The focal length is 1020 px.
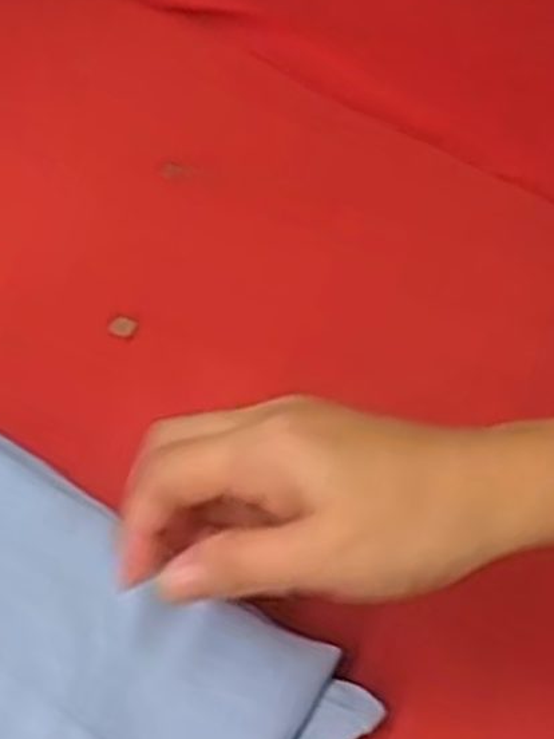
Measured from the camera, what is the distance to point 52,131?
0.550 meters

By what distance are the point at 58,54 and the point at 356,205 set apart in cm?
19.9

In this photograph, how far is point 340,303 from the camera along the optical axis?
49.9cm

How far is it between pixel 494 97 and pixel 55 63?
251 mm

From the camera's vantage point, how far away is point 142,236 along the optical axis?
522 mm

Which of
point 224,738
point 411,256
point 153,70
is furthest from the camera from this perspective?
point 153,70

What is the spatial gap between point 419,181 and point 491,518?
0.261m

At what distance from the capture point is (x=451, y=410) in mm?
485

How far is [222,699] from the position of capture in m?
0.370

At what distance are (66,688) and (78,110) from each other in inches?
12.73

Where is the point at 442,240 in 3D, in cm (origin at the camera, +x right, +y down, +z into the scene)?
(8.4, -6.6, 51.8)

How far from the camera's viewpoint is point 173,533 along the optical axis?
1.088 ft

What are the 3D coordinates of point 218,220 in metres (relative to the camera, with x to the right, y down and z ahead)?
(-0.030, -0.078, 0.523)

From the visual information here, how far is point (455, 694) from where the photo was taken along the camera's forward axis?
0.394m

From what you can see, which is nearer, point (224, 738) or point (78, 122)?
point (224, 738)

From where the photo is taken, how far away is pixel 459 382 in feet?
1.600

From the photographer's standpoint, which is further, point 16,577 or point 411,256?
point 411,256

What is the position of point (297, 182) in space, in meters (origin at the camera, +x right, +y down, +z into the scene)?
(0.011, -0.099, 0.532)

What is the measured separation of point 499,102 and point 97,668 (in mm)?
373

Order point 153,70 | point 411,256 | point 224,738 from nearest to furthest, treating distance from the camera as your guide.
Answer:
point 224,738
point 411,256
point 153,70

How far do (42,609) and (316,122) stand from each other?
12.19 inches

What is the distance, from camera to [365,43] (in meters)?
0.594
